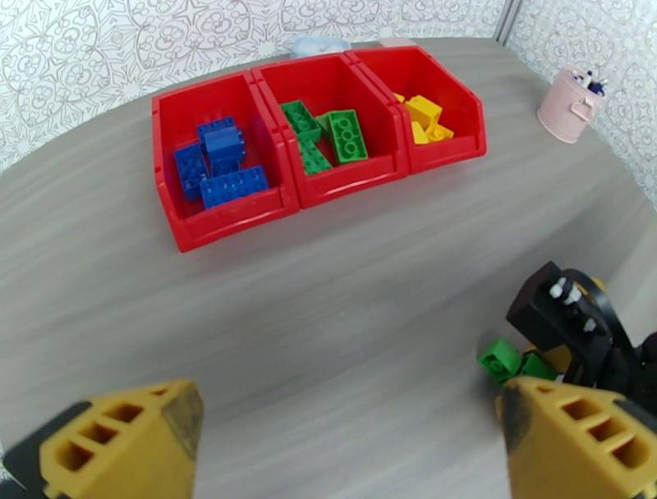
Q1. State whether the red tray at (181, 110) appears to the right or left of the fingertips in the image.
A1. left

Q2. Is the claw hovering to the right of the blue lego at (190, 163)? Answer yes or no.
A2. yes

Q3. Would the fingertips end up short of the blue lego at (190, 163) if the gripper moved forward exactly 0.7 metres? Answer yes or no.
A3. no

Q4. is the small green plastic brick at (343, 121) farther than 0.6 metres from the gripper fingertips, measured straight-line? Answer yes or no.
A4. no

